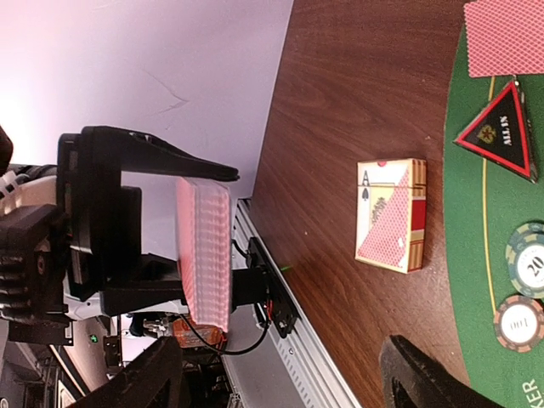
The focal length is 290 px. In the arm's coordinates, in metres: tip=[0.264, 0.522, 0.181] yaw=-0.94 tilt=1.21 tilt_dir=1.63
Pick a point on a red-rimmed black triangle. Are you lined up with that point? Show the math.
Red-rimmed black triangle: pixel (497, 135)
Going straight down, the gripper lands at: (489, 287)
Gap right in the picture ≈ 0.021 m
Gap up in the picture ≈ 0.098 m
Picture right, in the arm's axes = (cos(yaw), sin(yaw)) = (cos(-0.94), sin(-0.94)) = (0.590, -0.808)
Picture up, in the arm's axes = (-sin(yaw), cos(yaw)) = (0.808, 0.590)
Move = gap right × picture right + gap up × picture up = 0.021 × (0.590, -0.808) + 0.098 × (0.808, 0.590) = (0.092, 0.041) m
Goal = tip + move = (0.264, 0.522) + (0.092, 0.041) = (0.356, 0.563) m
Distance to move = √(0.092² + 0.041²) = 0.101 m
Lined up (within 0.02 m)? 0.101 ≥ 0.02, so no
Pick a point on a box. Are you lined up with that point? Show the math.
Box: pixel (392, 190)
Going straight down, the gripper lands at: (489, 287)
Gap right in the picture ≈ -0.074 m
Gap up in the picture ≈ 0.076 m
Picture right, in the arm's axes = (cos(yaw), sin(yaw)) = (cos(-0.94), sin(-0.94)) = (0.590, -0.808)
Picture up, in the arm's axes = (-sin(yaw), cos(yaw)) = (0.808, 0.590)
Move = gap right × picture right + gap up × picture up = -0.074 × (0.590, -0.808) + 0.076 × (0.808, 0.590) = (0.018, 0.105) m
Goal = tip + move = (0.264, 0.522) + (0.018, 0.105) = (0.282, 0.627) m
Distance to move = √(0.018² + 0.105²) = 0.107 m
Lined up (within 0.02 m)? 0.107 ≥ 0.02, so no
